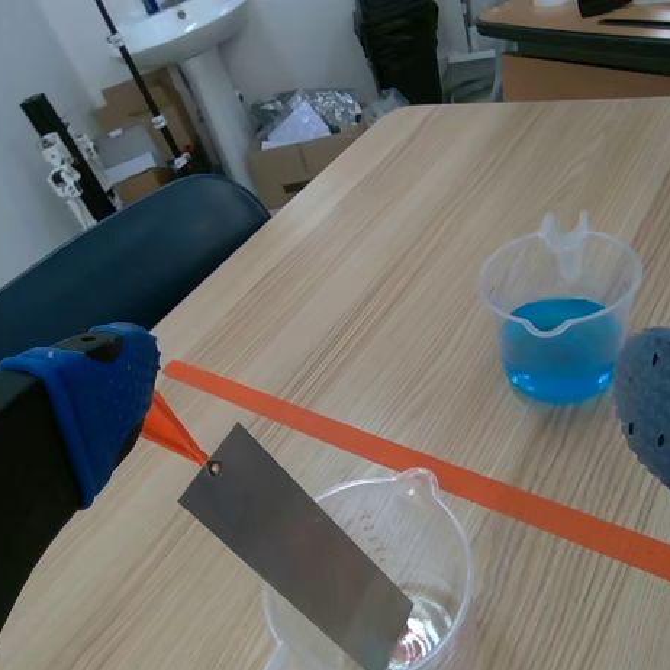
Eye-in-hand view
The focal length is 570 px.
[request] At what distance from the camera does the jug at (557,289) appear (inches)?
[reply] approx. 15.9 inches
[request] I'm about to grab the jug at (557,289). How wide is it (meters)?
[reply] approx. 0.089 meters
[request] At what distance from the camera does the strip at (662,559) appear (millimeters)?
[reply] approx. 294 millimeters
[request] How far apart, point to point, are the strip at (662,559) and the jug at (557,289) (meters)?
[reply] approx. 0.190 meters
